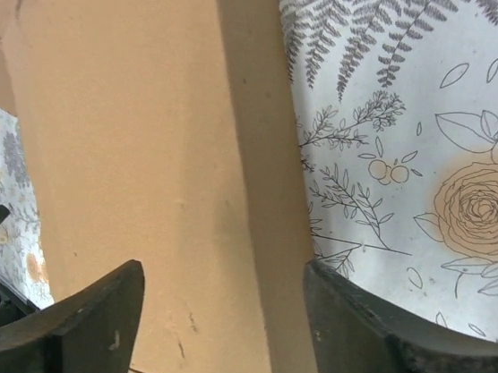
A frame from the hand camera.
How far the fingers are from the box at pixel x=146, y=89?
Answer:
Approx. 4.2 in.
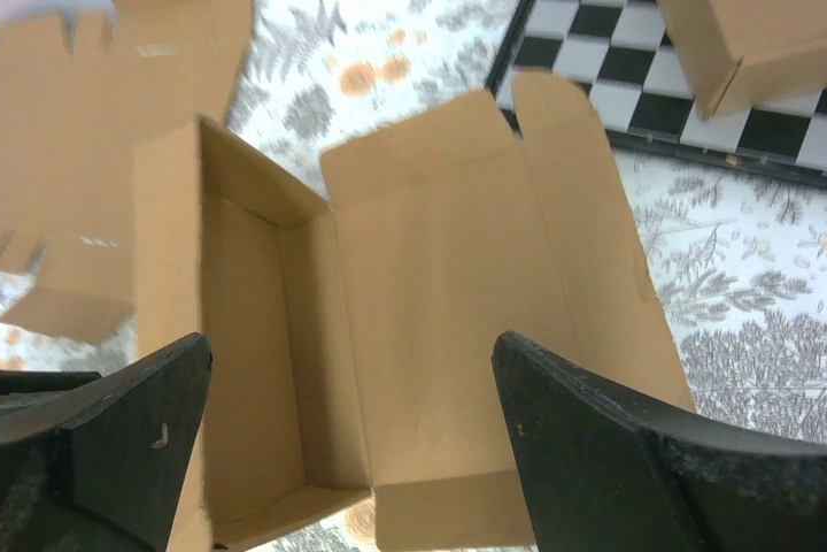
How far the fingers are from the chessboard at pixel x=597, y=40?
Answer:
Approx. 15.3 in.
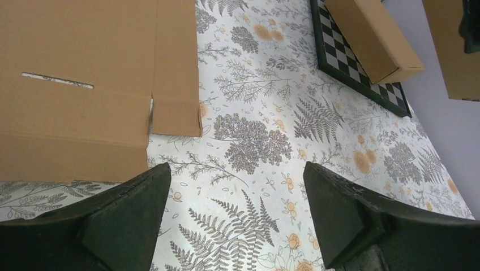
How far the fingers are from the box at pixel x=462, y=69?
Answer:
Approx. 14.7 in.
